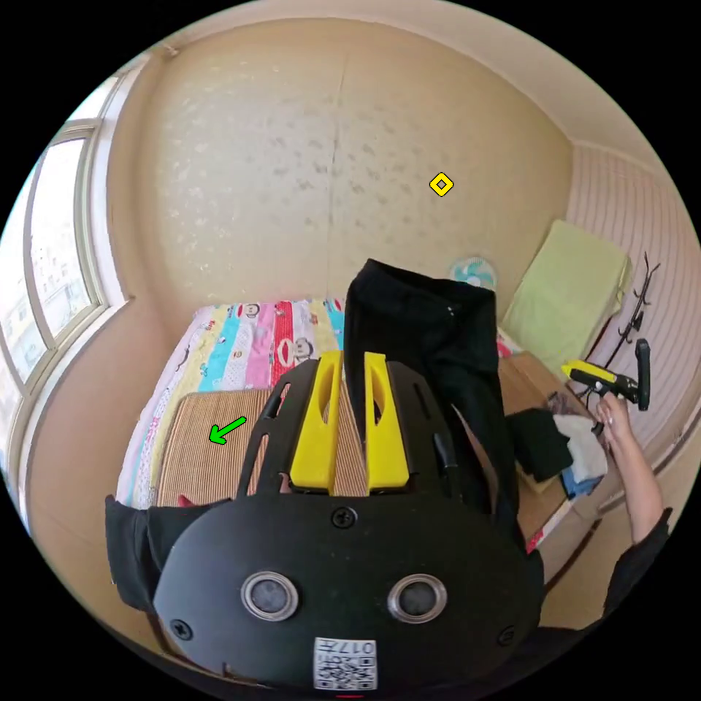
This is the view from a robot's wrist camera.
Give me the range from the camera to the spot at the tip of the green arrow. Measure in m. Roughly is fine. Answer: 0.59
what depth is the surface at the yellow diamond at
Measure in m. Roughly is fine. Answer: 1.12
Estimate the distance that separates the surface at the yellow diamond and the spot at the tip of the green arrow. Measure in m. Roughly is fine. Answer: 2.03
